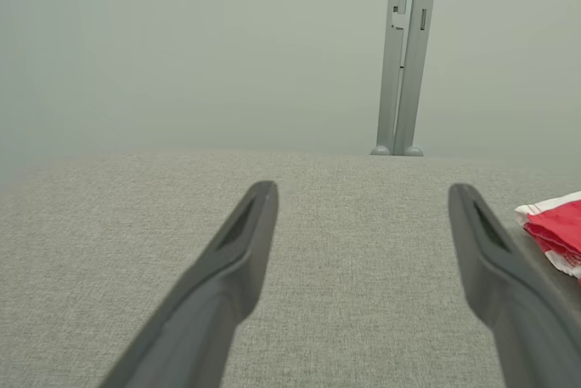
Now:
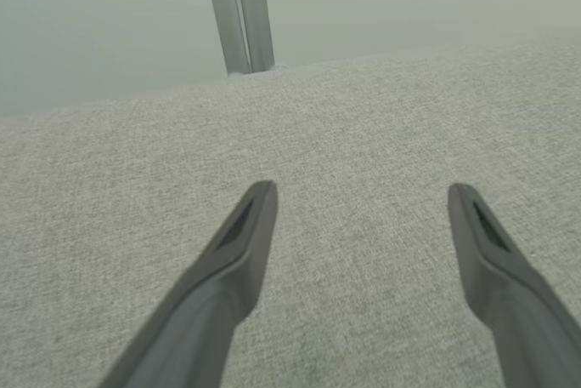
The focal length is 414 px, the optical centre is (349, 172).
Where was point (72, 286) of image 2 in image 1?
[321, 248]
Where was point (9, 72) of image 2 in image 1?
[236, 115]
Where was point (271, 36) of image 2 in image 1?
[415, 124]
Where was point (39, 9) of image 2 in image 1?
[268, 79]
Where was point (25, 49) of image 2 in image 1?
[250, 102]
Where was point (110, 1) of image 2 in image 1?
[313, 82]
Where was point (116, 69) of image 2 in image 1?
[302, 126]
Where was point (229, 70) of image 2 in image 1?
[378, 142]
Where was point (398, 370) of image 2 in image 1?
[470, 322]
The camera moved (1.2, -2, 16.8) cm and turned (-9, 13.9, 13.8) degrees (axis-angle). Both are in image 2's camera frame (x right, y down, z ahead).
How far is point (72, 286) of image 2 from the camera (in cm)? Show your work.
In image 1: (321, 248)
Lens distortion: small
Corrected for the turn = (321, 248) rotated by (9, -13.9, -13.8) degrees = (231, 201)
Shift in x = 231 − 72 = 159 px
Pixels from centre = 231 − 349 = -118 px
Depth = (focal length × move right − pixels from centre × move ahead) / shift = (414 × 1.2 − (-118) × 16.8) / 159 = (496.8 − (-1982.4)) / 159 = 2479.2 / 159 = 15.6 cm
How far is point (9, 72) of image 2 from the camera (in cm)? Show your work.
In image 1: (236, 115)
Lens distortion: too large to triangulate
Estimated depth ≈ 52.5 cm
